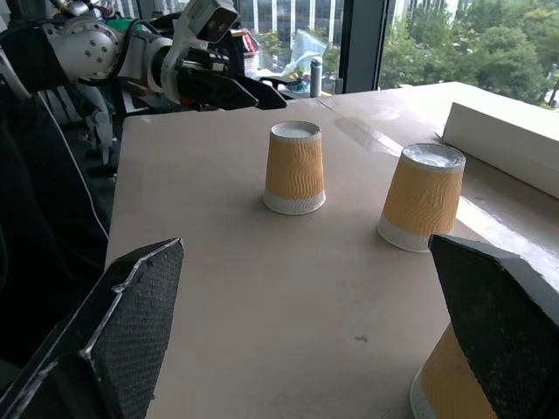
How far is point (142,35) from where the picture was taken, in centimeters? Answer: 38.5 cm
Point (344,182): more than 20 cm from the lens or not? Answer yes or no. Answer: yes
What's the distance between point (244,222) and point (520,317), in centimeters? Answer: 31.8 cm
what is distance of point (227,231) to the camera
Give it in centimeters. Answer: 36.0 cm
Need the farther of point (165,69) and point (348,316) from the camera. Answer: point (165,69)
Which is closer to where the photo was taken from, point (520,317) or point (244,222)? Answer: point (520,317)
